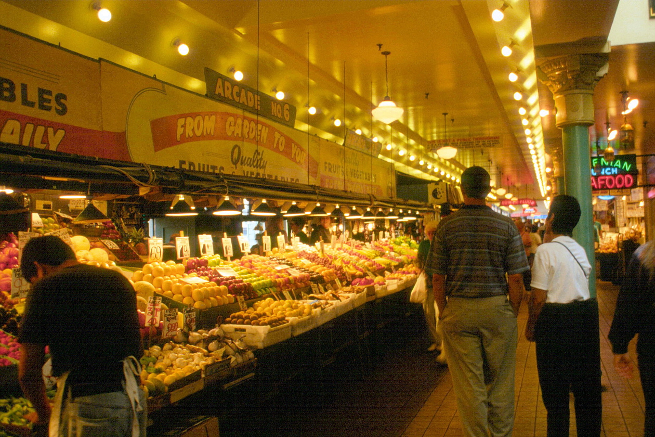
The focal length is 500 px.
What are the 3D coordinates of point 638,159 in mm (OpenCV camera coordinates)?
(10603, -1993, 17141)

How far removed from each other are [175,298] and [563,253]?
385 cm

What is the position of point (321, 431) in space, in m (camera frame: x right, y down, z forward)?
(-0.06, 2.13, 5.04)

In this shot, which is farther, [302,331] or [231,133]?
[231,133]

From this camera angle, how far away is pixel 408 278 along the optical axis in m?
9.95

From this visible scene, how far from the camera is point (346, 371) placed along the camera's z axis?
23.8 feet

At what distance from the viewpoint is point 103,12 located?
18.8 feet

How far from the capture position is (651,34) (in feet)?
21.0

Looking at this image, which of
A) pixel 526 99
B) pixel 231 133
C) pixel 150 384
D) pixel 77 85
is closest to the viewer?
pixel 150 384

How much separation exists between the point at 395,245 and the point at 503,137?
4.93 metres

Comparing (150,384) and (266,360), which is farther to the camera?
(266,360)

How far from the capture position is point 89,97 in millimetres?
4754

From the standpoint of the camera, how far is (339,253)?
34.8 ft

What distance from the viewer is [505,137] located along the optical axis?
15.4m

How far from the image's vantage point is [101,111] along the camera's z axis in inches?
191

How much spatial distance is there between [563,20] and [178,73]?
18.2 ft

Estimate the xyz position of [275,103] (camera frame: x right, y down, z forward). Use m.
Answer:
(-0.81, -1.78, 7.77)

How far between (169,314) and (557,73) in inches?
219

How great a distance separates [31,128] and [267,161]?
3.72 meters

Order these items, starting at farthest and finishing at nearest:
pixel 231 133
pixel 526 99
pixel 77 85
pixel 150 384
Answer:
pixel 526 99 → pixel 231 133 → pixel 77 85 → pixel 150 384

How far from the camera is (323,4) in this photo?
240 inches

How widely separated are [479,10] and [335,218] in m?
9.53
